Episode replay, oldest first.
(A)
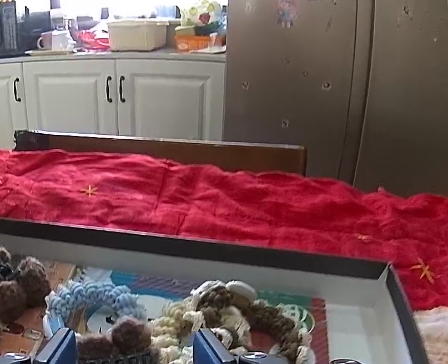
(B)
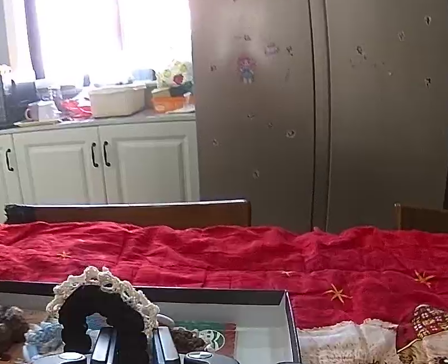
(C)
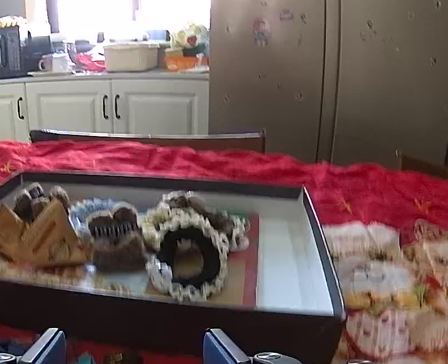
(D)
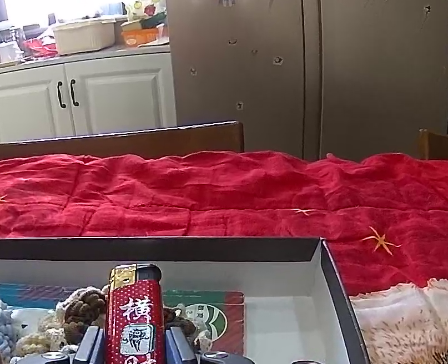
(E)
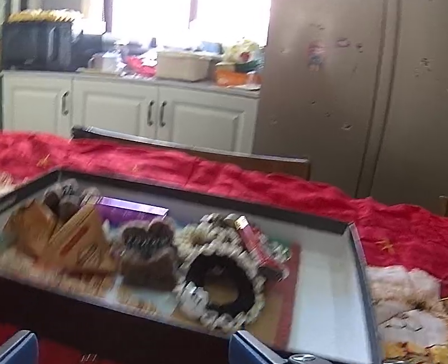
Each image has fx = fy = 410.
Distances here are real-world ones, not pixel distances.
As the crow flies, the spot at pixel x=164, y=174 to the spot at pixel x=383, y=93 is 40.3 in.
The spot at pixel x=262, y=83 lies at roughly 54.7 in from the camera.
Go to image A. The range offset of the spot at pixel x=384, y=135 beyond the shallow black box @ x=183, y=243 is 38.6 in.
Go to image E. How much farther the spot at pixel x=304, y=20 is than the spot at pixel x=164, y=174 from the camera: 29.1 in.
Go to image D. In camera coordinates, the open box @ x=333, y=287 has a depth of 8.0 in.
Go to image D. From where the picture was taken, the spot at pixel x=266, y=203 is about 14.0 in away.
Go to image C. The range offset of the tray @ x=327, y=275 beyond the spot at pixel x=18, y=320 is 1.8 in.
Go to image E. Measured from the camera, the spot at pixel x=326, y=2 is 50.0 in away.
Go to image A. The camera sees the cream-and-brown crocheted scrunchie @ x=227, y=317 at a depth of 8.9 in.
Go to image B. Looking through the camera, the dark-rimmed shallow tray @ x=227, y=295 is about 14.6 in away.
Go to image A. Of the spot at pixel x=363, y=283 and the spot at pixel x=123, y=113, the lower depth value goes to the spot at pixel x=363, y=283.
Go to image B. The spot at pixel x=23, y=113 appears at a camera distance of 75.6 in.
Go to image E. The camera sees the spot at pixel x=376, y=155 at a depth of 53.8 in.
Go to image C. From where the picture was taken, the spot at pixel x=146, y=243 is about 13.6 in away.
